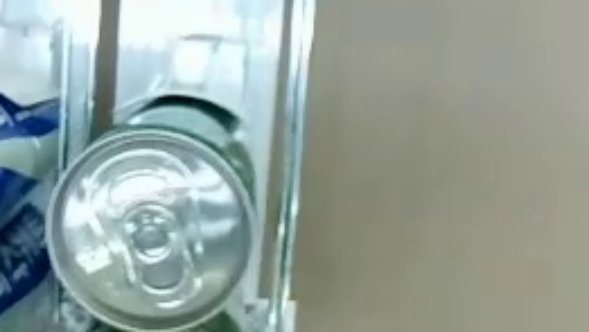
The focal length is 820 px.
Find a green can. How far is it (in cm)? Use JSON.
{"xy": [152, 224], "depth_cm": 19.6}
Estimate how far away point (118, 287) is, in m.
0.199
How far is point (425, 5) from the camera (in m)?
0.323
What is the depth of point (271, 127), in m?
0.333
